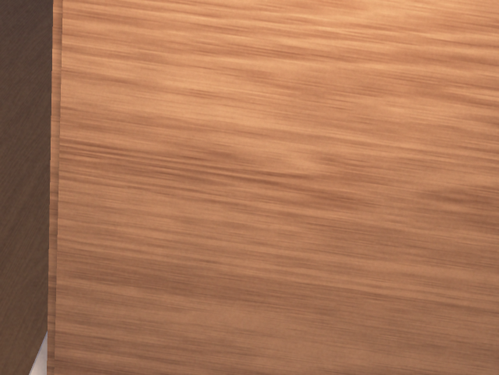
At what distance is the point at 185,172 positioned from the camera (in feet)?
2.111

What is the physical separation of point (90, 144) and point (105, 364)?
213 millimetres

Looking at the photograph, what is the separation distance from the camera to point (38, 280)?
79.09 inches

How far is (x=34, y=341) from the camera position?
1.827m

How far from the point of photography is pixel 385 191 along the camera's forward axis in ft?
2.101

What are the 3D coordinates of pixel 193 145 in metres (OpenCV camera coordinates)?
(-0.041, -0.031, 0.632)

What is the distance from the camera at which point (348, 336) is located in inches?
27.96

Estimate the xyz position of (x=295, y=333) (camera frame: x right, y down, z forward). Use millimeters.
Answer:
(38, 121, 712)

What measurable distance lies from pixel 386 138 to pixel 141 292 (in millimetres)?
238

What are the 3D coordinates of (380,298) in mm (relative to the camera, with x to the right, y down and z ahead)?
(105, 89, 689)

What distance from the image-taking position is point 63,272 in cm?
69.7

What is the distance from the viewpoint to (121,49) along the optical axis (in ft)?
1.964

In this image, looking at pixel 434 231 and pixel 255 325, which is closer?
pixel 434 231

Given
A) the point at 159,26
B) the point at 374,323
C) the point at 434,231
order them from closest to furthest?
the point at 159,26
the point at 434,231
the point at 374,323

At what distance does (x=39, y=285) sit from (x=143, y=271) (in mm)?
1374

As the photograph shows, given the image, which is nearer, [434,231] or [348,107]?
[348,107]

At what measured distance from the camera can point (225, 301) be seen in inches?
27.59

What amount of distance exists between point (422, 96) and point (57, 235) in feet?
1.001

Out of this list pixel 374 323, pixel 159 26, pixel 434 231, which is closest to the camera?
pixel 159 26

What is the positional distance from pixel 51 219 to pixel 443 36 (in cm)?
33.0

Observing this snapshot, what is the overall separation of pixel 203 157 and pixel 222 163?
0.048ft

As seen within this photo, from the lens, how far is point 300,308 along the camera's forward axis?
69.9cm
